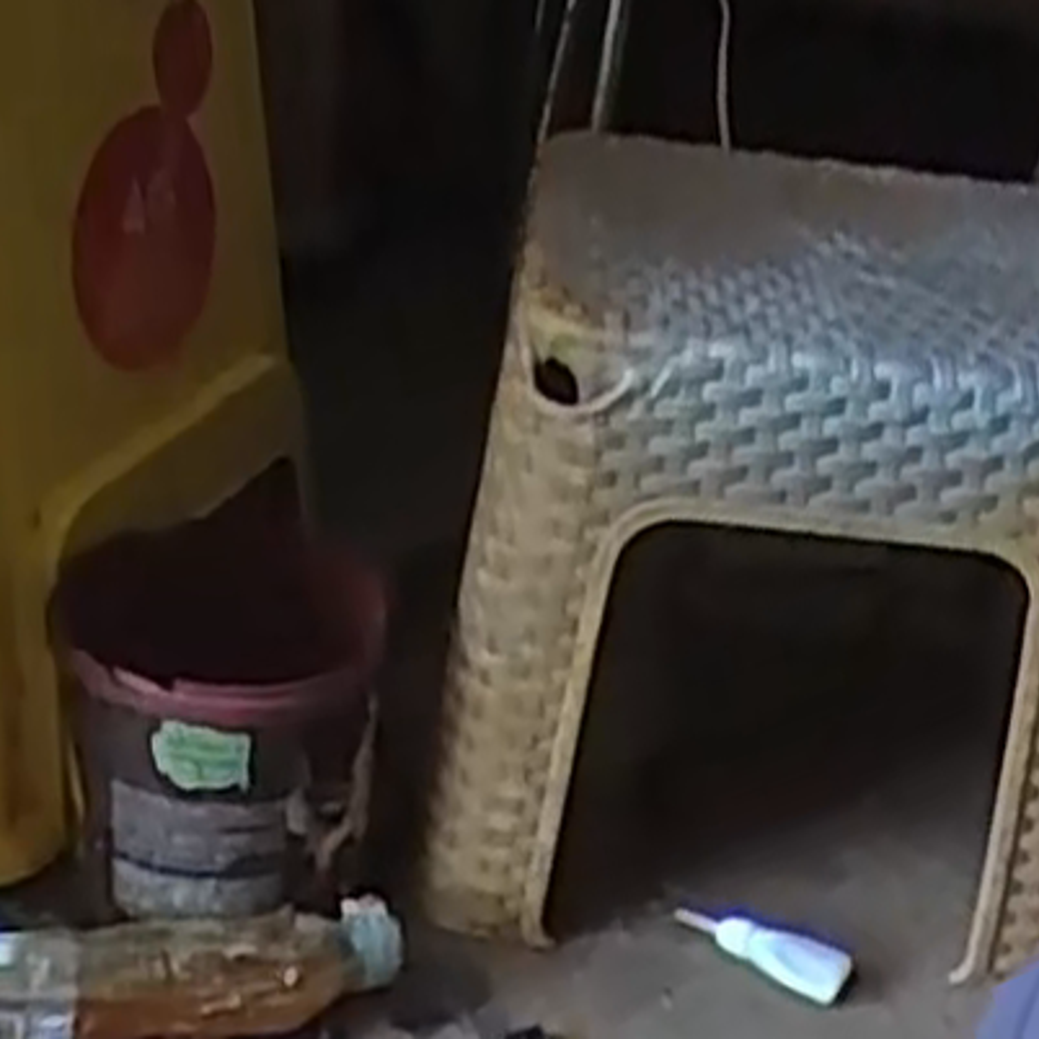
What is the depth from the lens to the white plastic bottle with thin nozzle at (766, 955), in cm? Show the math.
Opposite edges: (672, 911), (849, 984)
Real size across the view ~ 8.9 cm
Size in pixels = sqrt((849 - 672)**2 + (984 - 911)**2) = 191 px
Focal length ~ 1810 px
Distance = focal length * real size / size in pixels = 1810 * 8.9 / 191 = 84.3 cm
